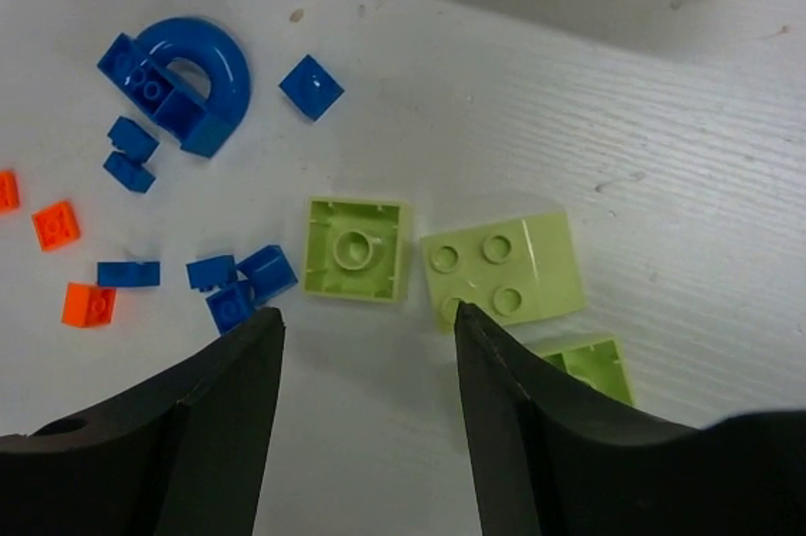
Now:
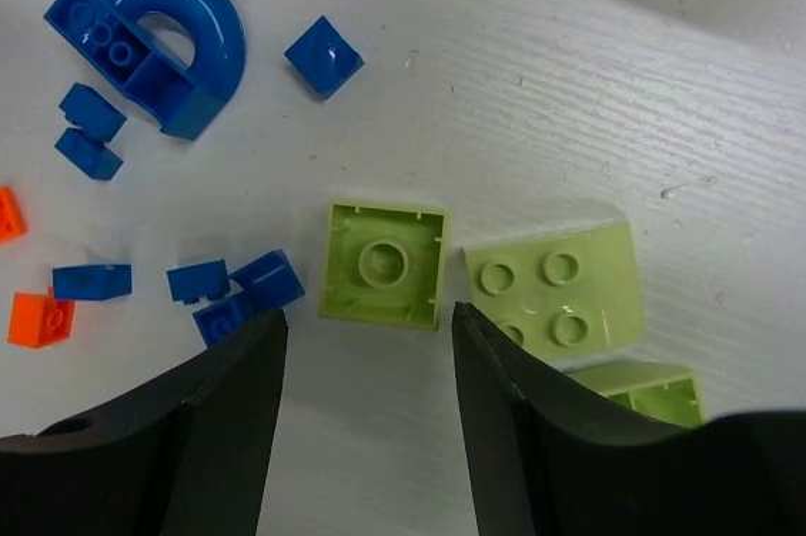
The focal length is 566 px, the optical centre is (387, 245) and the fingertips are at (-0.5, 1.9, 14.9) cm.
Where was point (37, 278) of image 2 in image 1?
[87, 273]
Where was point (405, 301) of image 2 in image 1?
[371, 279]
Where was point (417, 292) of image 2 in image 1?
[380, 272]
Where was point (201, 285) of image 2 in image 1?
[213, 275]
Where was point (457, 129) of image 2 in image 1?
[419, 140]
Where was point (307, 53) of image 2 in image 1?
[296, 84]
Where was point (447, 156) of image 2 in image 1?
[410, 162]
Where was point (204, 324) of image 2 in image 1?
[215, 307]
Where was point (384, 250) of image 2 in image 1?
[353, 237]
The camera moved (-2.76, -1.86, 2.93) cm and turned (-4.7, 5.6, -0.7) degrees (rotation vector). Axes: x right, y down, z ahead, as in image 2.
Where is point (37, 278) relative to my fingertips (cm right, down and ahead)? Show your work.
In image 1: (87, 273)
Lens distortion: small
Without the rotation = (87, 273) rotated by (4.7, -5.6, 0.7) degrees = (12, 223)
Parallax in y = 223 - 278 = -55 px
Pixels from centre = 223 - 245 = -22 px
Depth = (focal length × move down - pixels from centre × move ahead) / parallax = (566 × (-1.86) - (-22) × 2.93) / (-55) = (-1052.76 - (-64.46)) / (-55) = -988.3 / (-55) = 18.0 cm
Right of the camera = (x - centre x) × depth / focal length = (37 - 387) × 18.0 / 566 = -11.1 cm
Down from the camera = (y - centre y) × depth / focal length = (278 - 245) × 18.0 / 566 = 1.0 cm
Offset = (right, down, depth) - fingertips = (-11.1, 1.0, 18.0) - (-0.5, 1.9, 14.9) = (-10.6, -0.9, 3.1) cm
Between the fingers? no
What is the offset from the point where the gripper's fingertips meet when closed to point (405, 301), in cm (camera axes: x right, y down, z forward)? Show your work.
In image 1: (371, 279)
Lens distortion: small
Without the rotation = (371, 279) rotated by (4.7, -5.6, 0.7) degrees = (315, 232)
Parallax in x = 315 - 405 = -90 px
Pixels from centre = 315 - 387 = -72 px
Depth = (focal length × move right - pixels from centre × move ahead) / parallax = (566 × (-2.76) - (-72) × 2.93) / (-90) = (-1562.16 - (-210.96)) / (-90) = -1351.2 / (-90) = 15.0 cm
Right of the camera = (x - centre x) × depth / focal length = (405 - 387) × 15.0 / 566 = 0.5 cm
Down from the camera = (y - centre y) × depth / focal length = (301 - 245) × 15.0 / 566 = 1.5 cm
Offset = (right, down, depth) - fingertips = (0.5, 1.5, 15.0) - (-0.5, 1.9, 14.9) = (1.0, -0.4, 0.1) cm
Between the fingers? yes
